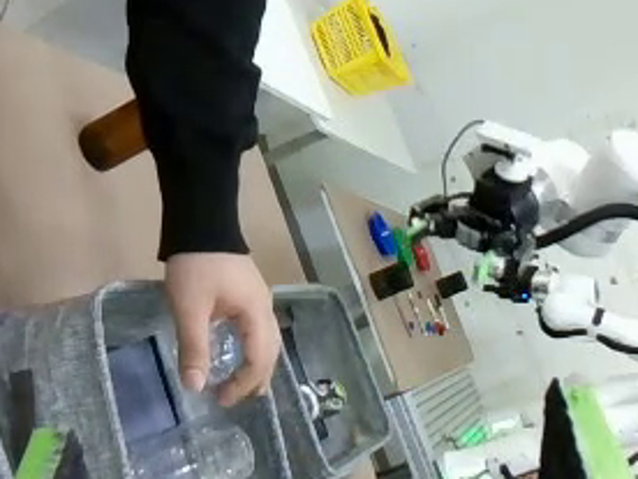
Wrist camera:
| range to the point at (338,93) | 8.0ft |
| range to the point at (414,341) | 7.9ft |
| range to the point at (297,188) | 12.1ft |
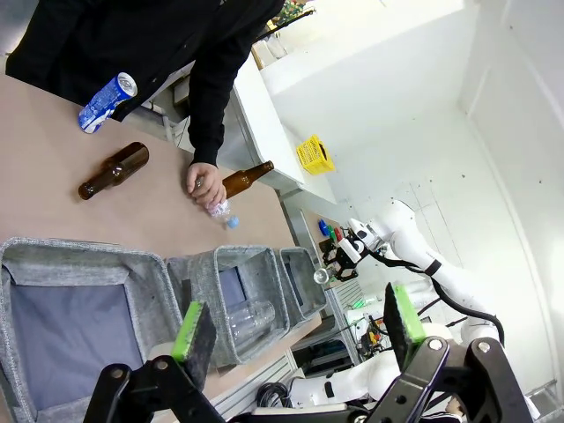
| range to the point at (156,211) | 2.1ft |
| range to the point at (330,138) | 9.8ft |
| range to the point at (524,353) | 7.7ft |
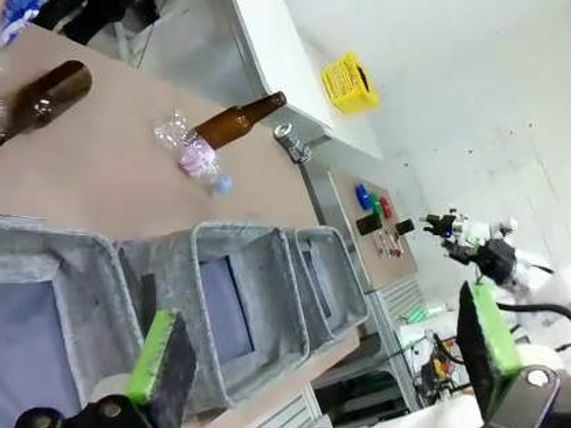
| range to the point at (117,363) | 1.6ft |
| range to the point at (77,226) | 1.8ft |
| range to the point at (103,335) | 1.6ft |
